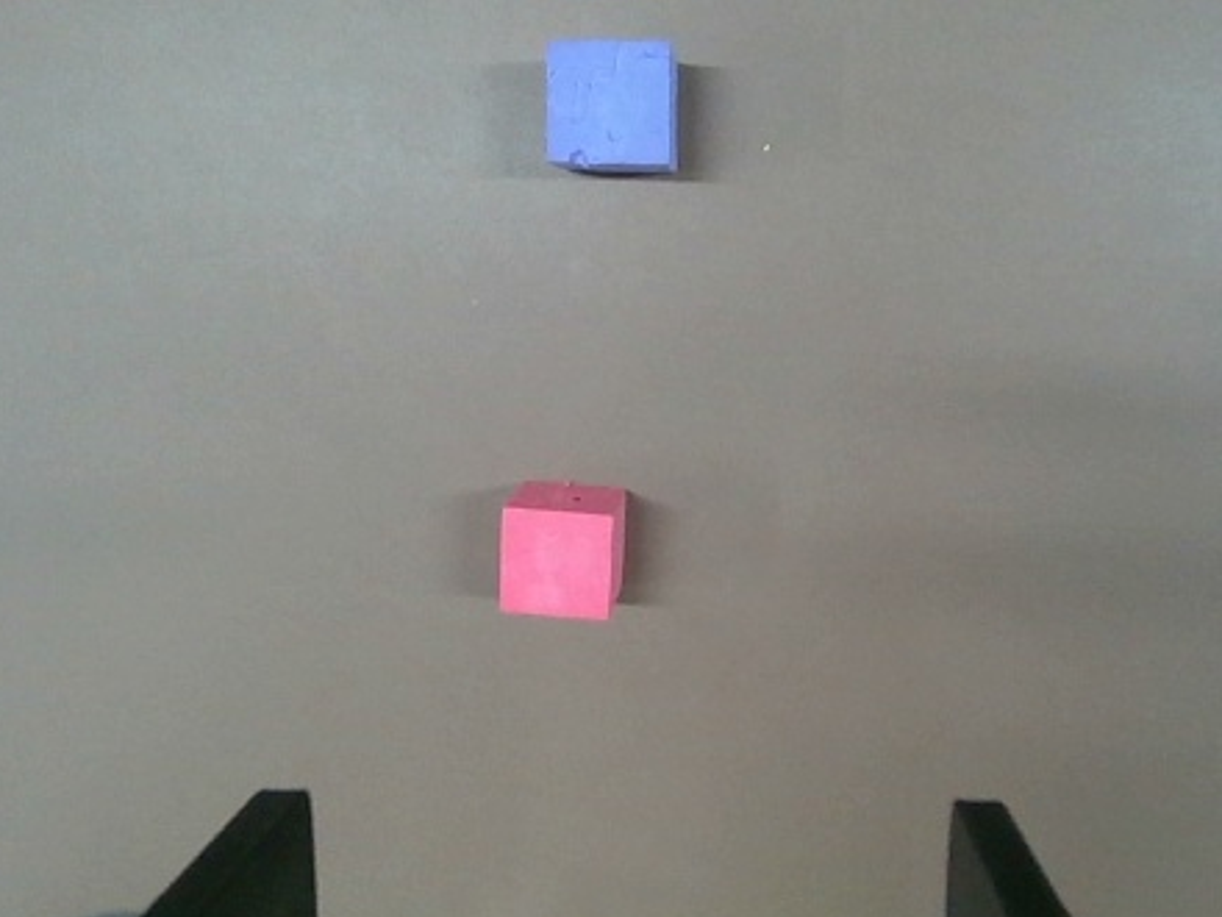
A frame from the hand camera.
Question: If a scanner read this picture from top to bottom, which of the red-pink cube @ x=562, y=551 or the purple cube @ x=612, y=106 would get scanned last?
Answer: the red-pink cube

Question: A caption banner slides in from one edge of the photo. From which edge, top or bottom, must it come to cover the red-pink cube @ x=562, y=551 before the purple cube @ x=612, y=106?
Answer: bottom

